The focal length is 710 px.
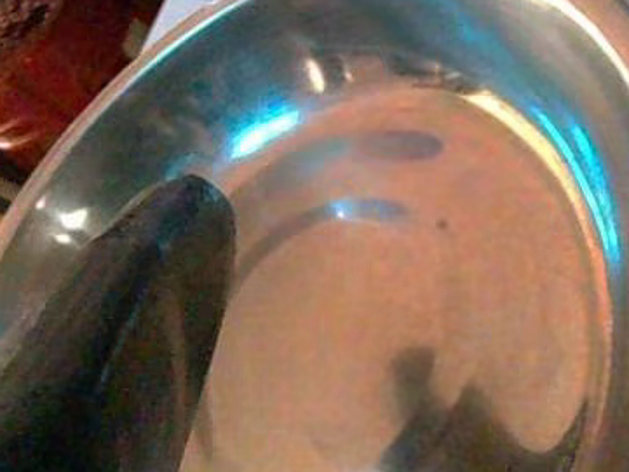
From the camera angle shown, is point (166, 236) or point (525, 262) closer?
point (166, 236)

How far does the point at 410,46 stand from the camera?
138mm

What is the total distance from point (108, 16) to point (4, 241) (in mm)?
907

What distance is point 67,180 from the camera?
0.598 ft

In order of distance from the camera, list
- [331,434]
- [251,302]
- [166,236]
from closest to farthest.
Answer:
[166,236], [331,434], [251,302]

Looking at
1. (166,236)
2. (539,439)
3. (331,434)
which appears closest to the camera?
(166,236)

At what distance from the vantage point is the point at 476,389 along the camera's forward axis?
115mm

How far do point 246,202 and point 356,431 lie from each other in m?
0.067

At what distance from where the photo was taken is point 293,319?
148 millimetres

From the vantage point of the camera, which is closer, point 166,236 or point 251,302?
point 166,236

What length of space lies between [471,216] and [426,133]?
0.023 m

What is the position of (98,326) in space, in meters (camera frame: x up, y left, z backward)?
(-0.008, 0.020, -0.068)

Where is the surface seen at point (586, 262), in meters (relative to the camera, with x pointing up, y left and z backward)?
(-0.004, -0.043, -0.108)

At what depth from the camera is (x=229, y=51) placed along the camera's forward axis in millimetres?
165

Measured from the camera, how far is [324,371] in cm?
13.6

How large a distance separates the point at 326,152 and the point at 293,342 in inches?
1.70

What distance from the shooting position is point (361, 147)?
0.500 ft

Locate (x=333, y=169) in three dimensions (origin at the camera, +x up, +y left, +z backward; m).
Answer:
(0.015, -0.005, -0.157)

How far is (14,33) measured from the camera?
1.016 m

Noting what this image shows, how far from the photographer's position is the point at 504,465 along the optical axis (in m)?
0.107

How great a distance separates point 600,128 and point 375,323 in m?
0.057

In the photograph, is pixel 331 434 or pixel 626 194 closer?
pixel 626 194

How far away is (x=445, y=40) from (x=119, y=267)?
3.22 inches
